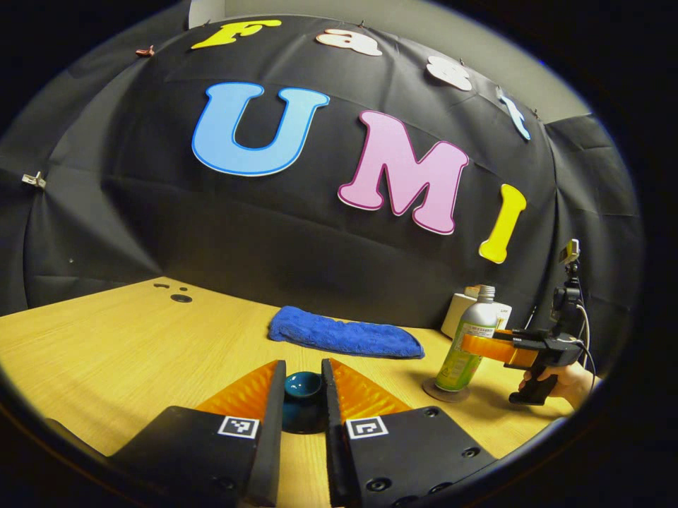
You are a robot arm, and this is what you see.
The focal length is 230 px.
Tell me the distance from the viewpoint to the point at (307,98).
Around 472 millimeters.
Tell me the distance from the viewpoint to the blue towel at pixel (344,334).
Around 441 millimeters.
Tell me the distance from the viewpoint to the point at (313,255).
Around 564 millimeters.
